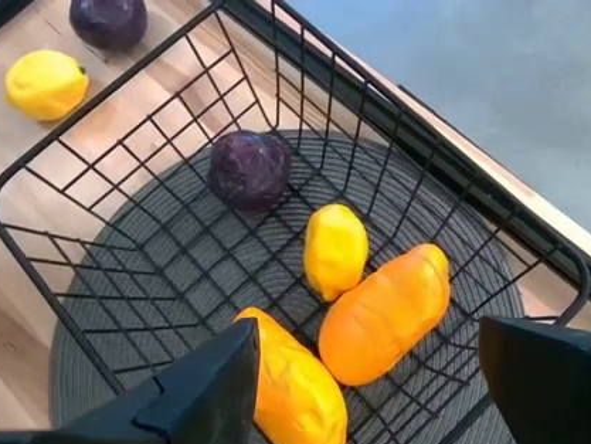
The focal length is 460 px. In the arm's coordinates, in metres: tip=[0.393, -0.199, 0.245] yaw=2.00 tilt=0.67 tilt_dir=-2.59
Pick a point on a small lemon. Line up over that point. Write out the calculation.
Small lemon: pixel (335, 248)
Spot straight below the gripper: (377, 377)
Offset right in the image ~ -0.026 m
Offset up in the image ~ 0.087 m
Image right, in the arm's axes = (cos(yaw), sin(yaw)) = (cos(2.00), sin(2.00)) = (-0.416, 0.909)
Image up, in the arm's axes = (-sin(yaw), cos(yaw)) = (-0.909, -0.416)
Move = offset right * image right + offset up * image up = -0.026 * (-0.416, 0.909) + 0.087 * (-0.909, -0.416) = (-0.068, -0.060) m
Target = tip + move = (0.393, -0.199) + (-0.068, -0.060) = (0.325, -0.259) m
Distance to move = sqrt((-0.068)**2 + (-0.060)**2) = 0.091 m
Already lined up (within 0.02 m)? 0.091 >= 0.02, so no
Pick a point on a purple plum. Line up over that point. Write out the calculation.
Purple plum: pixel (247, 169)
Spot straight below the gripper: (377, 377)
Offset right in the image ~ -0.092 m
Offset up in the image ~ 0.150 m
Image right, in the arm's axes = (cos(yaw), sin(yaw)) = (cos(2.00), sin(2.00)) = (-0.416, 0.909)
Image up, in the arm's axes = (-sin(yaw), cos(yaw)) = (-0.909, -0.416)
Move = offset right * image right + offset up * image up = -0.092 * (-0.416, 0.909) + 0.150 * (-0.909, -0.416) = (-0.098, -0.146) m
Target = tip + move = (0.393, -0.199) + (-0.098, -0.146) = (0.295, -0.345) m
Distance to move = sqrt((-0.098)**2 + (-0.146)**2) = 0.176 m
Already lined up (within 0.02 m)? 0.176 >= 0.02, so no
